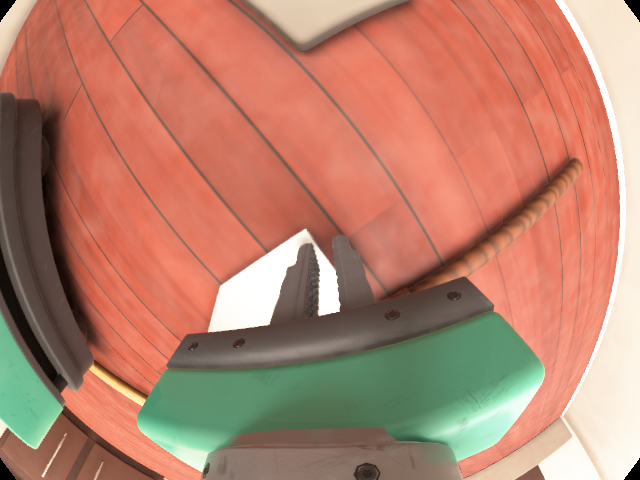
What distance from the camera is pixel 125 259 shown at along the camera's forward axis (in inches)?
7.96

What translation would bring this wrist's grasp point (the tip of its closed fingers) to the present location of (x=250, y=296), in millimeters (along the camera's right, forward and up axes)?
(-69, 20, -42)

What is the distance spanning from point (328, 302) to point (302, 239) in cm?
6.3

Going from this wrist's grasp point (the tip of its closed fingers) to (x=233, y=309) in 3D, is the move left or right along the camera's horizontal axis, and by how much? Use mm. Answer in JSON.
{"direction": "left", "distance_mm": 89}

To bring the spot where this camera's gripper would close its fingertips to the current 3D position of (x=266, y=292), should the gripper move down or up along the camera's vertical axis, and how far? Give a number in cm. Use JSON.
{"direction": "down", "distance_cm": 3.7}

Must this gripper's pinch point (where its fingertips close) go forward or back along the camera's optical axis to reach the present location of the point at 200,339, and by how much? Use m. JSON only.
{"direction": "back", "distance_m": 0.110}

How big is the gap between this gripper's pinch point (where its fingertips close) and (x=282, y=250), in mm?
37

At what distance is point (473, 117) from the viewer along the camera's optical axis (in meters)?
0.158

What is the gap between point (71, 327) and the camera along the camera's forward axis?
7.38 inches

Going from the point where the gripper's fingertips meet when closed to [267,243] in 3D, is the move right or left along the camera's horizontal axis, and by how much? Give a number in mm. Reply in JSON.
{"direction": "left", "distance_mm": 50}

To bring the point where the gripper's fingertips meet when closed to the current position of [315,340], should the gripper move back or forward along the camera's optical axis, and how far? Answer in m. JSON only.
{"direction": "back", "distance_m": 0.122}

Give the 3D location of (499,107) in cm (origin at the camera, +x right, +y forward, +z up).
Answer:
(17.3, 15.2, 12.8)

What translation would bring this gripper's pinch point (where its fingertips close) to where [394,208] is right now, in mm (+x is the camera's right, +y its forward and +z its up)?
(57, 1, 37)

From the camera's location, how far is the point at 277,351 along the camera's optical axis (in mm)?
63

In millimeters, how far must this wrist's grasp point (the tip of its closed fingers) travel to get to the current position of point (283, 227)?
41

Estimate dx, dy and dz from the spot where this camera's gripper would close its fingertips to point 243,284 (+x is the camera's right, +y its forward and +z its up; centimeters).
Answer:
(-7.4, 1.6, -3.0)

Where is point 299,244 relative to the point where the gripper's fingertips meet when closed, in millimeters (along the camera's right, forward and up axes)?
(-22, 6, 7)

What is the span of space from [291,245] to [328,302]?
6.2 centimetres

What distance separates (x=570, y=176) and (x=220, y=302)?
1.352ft

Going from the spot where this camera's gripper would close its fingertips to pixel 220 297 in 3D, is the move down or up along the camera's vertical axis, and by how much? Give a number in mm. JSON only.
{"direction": "down", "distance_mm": 45}
